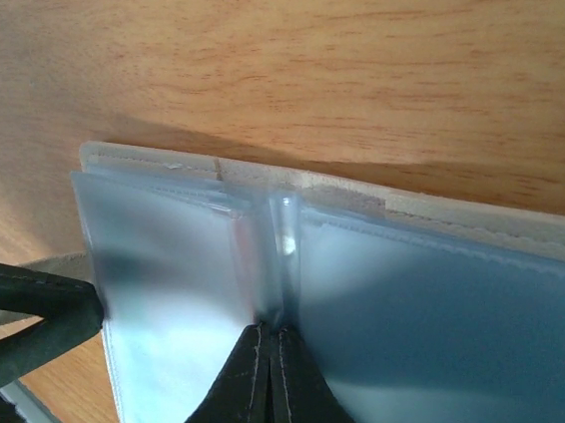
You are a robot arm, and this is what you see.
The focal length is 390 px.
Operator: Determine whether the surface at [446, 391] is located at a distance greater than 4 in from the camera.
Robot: no
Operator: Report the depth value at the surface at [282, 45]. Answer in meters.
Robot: approximately 0.075 m
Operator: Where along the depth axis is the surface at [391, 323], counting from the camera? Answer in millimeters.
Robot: approximately 72 mm
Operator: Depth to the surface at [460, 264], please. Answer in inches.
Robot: approximately 2.4 in
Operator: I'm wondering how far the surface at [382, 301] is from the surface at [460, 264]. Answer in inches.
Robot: approximately 0.6 in
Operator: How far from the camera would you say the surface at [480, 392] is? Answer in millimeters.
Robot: approximately 66 mm
